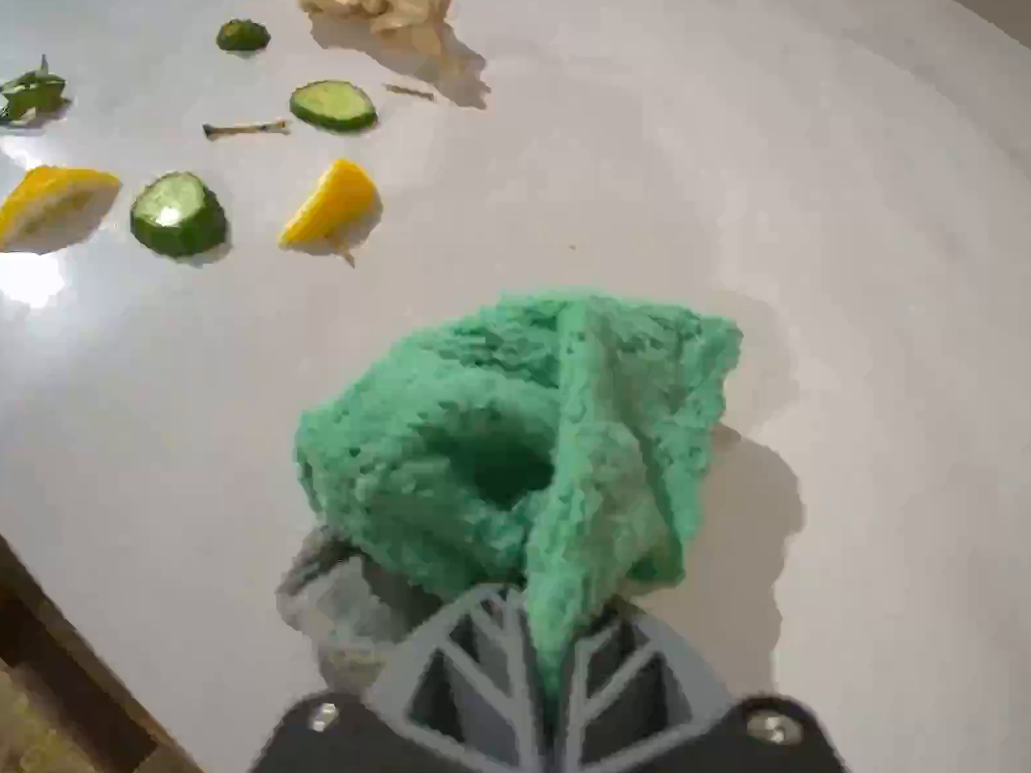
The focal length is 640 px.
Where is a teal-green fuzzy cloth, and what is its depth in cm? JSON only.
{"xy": [525, 441], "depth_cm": 10.3}
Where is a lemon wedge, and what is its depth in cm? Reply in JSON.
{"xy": [345, 193], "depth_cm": 18.9}
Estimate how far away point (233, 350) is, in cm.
15.9
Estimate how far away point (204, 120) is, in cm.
20.7
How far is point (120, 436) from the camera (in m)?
0.139
